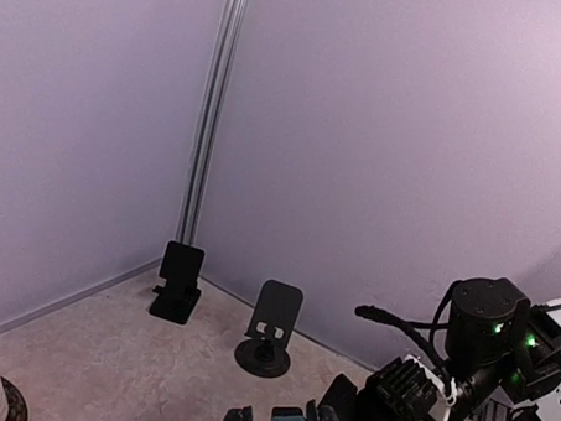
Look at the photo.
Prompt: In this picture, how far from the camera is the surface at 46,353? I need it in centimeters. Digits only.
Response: 56.9

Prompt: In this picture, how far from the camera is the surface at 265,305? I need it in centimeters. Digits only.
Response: 68.1

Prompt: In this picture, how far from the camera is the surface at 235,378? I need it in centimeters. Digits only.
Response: 64.9

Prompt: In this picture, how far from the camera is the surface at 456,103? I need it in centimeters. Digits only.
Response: 65.8

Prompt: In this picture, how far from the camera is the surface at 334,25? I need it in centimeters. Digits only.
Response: 72.8

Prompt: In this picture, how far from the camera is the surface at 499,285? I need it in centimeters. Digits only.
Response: 34.2

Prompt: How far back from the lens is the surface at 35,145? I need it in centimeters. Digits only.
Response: 55.8

